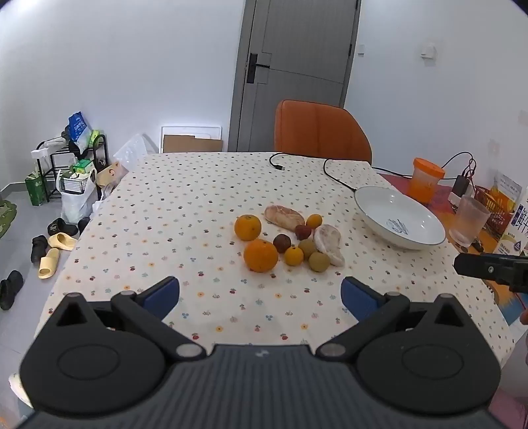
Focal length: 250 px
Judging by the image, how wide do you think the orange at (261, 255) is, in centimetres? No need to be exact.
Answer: I'd say 4 centimetres.
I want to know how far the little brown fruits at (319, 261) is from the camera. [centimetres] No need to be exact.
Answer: Close to 31 centimetres.
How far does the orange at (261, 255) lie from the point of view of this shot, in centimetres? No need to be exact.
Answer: Looks like 29 centimetres.
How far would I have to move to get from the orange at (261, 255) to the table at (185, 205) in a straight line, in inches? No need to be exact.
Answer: 8 inches
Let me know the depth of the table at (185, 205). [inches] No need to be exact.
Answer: Roughly 16 inches.
